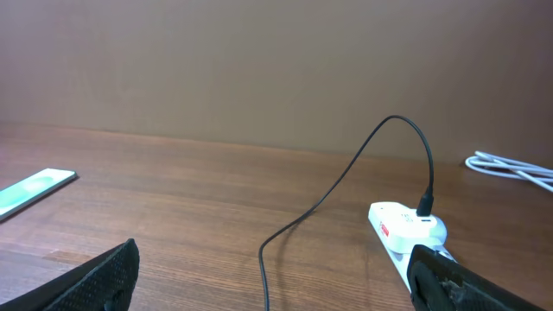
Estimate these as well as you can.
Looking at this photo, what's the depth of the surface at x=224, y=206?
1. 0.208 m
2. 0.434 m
2. 0.434 m

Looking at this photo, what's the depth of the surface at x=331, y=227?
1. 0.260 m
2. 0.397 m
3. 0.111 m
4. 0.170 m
2. 0.397 m

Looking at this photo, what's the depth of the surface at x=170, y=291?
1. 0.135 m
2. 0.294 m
2. 0.294 m

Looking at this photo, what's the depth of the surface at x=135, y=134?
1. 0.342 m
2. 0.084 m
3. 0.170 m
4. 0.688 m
4. 0.688 m

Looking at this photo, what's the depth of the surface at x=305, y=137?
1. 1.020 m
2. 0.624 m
2. 0.624 m

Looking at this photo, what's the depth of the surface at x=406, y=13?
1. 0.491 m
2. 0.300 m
1. 0.491 m

